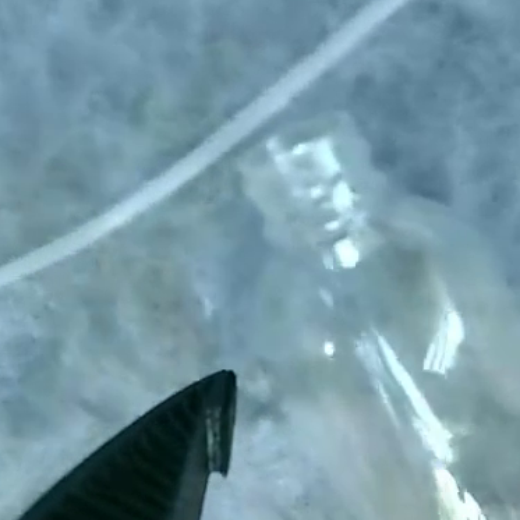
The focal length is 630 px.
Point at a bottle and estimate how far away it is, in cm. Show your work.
Location: (400, 370)
Edges: (285, 418), (515, 310)
Span in the image = √((515 - 285)² + (418 - 310)²) = 254 px
Real span ≈ 5.3 cm
Depth = focal length × real span / span in the image = 630 × 5.3 / 254 = 13.1 cm
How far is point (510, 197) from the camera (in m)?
0.120
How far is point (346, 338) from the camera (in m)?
0.127
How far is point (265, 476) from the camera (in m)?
0.139
